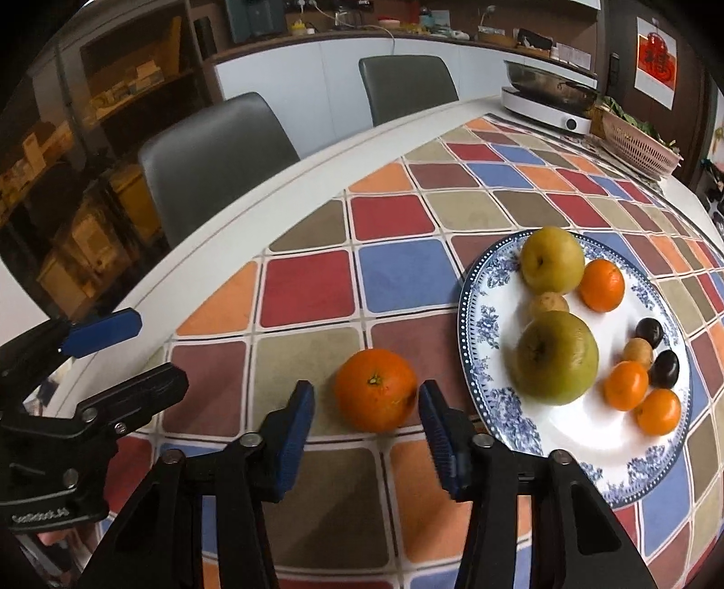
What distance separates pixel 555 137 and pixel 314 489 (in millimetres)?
695

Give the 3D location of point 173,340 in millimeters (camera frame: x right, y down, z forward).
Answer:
(-154, 23, 184)

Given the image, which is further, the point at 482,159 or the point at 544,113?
the point at 544,113

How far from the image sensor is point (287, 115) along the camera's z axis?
0.724 m

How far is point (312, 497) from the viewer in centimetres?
11.8

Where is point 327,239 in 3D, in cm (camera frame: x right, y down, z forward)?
(-3.3, -6.2, 23.1)

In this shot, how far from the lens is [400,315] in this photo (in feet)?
0.585

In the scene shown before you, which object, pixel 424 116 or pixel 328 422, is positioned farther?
pixel 424 116

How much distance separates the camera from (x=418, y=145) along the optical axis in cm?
34.7

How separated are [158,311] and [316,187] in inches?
8.38

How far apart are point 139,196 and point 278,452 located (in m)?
0.917

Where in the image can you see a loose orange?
[375, 390]

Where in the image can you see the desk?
[332, 162]

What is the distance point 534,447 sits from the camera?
109 mm

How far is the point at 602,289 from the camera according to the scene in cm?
14.3

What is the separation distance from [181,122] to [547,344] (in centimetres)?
79.6

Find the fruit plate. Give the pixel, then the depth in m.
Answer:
[478,317], 0.158 m

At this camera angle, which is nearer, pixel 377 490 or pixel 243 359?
pixel 377 490

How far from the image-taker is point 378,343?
0.168 metres

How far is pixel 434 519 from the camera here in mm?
105
